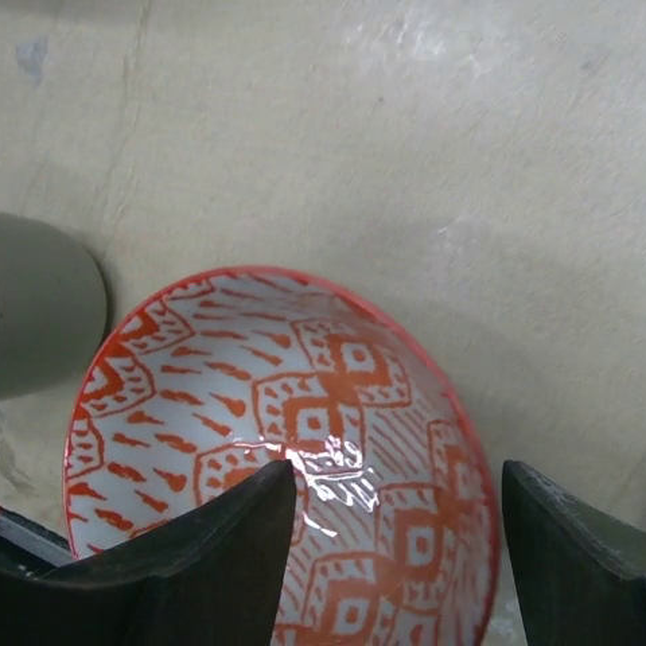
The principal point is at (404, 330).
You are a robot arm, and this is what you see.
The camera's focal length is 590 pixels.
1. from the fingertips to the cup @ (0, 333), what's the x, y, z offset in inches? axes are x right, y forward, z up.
[-4.5, 0.9, 1.4]
